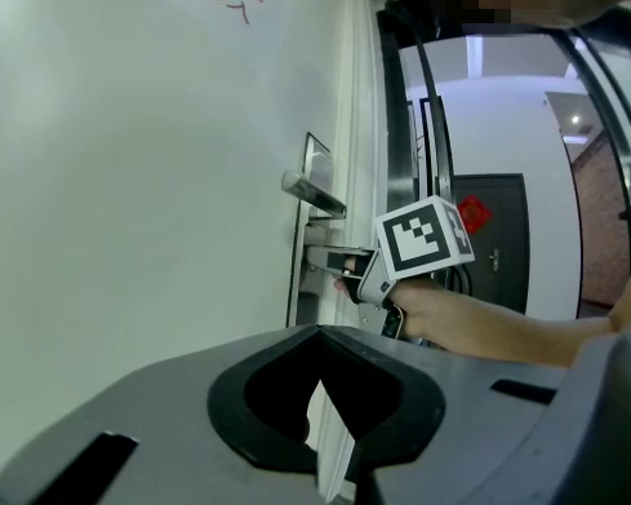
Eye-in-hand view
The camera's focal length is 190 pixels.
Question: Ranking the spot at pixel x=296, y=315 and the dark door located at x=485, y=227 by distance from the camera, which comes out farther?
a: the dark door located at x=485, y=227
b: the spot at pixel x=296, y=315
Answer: a

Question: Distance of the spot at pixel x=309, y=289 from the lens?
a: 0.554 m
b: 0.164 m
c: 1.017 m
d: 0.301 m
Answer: d

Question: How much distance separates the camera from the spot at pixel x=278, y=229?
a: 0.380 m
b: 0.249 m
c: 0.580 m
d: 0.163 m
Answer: b

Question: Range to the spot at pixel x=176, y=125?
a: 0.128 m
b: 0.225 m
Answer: a

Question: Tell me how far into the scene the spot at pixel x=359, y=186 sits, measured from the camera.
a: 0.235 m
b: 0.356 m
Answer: b

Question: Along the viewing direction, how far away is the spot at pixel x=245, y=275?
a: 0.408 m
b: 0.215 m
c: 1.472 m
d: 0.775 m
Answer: b

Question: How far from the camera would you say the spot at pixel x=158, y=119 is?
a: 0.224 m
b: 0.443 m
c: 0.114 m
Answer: c

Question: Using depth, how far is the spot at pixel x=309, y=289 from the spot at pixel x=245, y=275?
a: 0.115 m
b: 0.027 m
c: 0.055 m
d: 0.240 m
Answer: a

